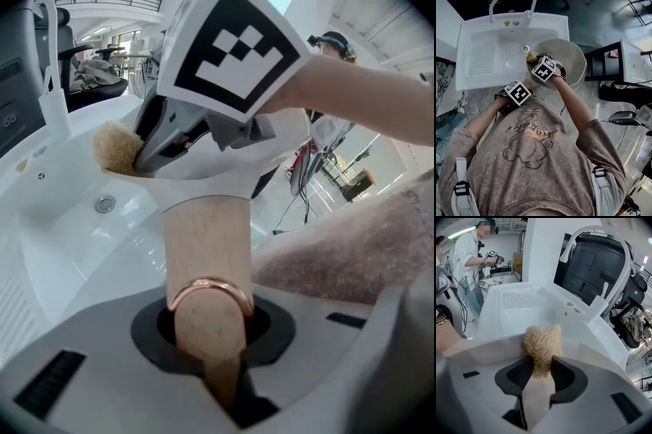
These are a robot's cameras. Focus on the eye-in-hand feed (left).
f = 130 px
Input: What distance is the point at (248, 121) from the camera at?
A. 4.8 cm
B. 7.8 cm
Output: B.
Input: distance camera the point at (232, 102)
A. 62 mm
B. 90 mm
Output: A.
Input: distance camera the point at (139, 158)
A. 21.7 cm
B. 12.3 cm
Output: B.
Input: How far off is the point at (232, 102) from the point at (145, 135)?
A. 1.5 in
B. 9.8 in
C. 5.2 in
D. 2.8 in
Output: C.
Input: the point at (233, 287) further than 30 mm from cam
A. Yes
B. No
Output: A.
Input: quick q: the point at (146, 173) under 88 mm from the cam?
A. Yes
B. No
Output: B.
